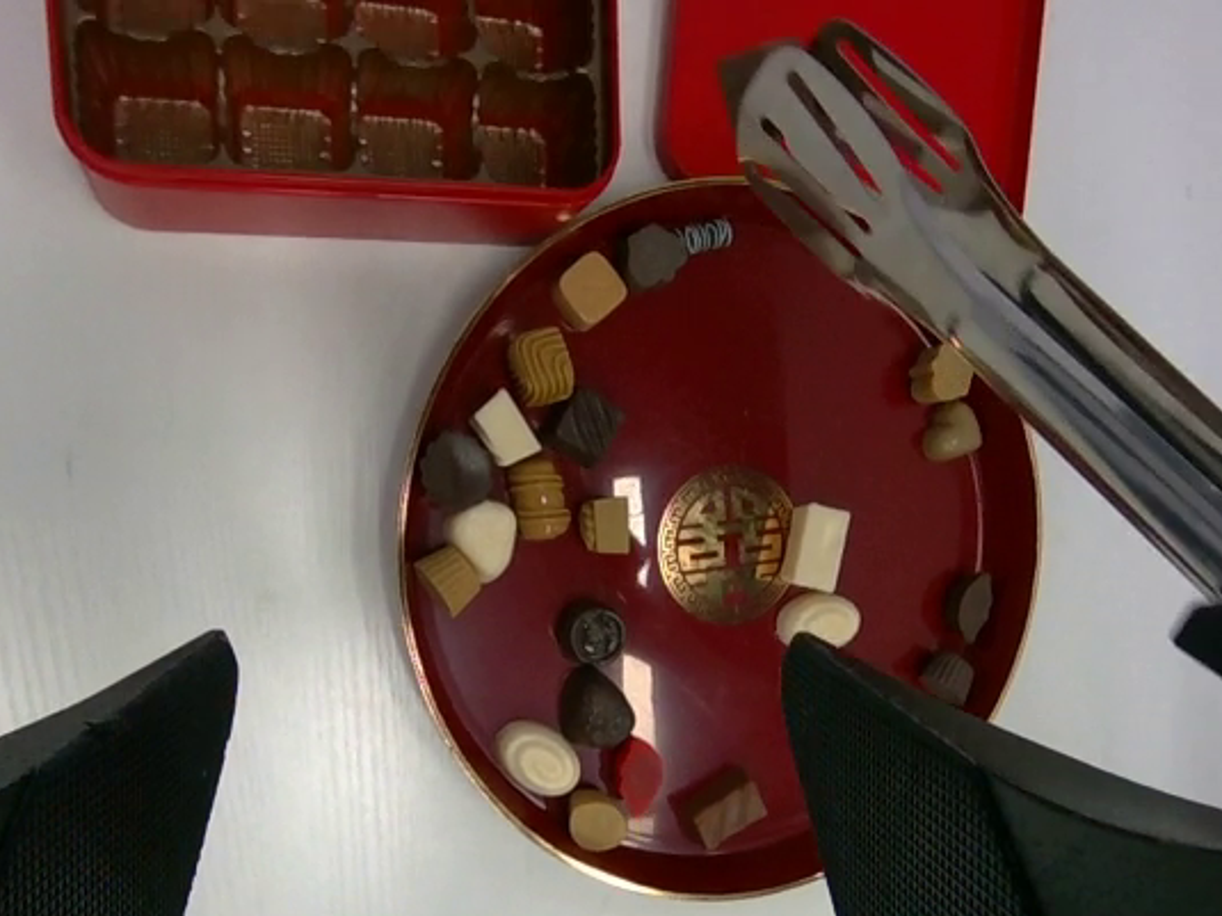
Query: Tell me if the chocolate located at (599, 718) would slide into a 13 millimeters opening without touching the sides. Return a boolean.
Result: false
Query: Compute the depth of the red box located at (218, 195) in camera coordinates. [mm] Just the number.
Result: 288
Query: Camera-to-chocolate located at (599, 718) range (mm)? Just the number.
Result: 368
